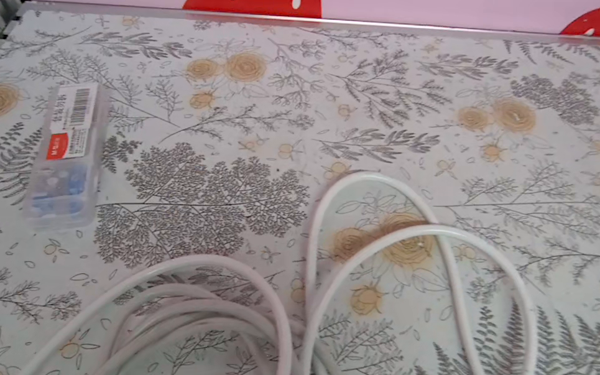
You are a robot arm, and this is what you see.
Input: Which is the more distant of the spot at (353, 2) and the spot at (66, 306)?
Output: The spot at (353, 2).
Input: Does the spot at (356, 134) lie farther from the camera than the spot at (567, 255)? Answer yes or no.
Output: yes
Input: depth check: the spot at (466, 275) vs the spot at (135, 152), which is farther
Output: The spot at (135, 152) is further away.
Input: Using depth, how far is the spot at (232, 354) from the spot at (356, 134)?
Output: ~19.4 centimeters
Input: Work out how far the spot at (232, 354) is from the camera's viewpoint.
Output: 26.6 centimeters.
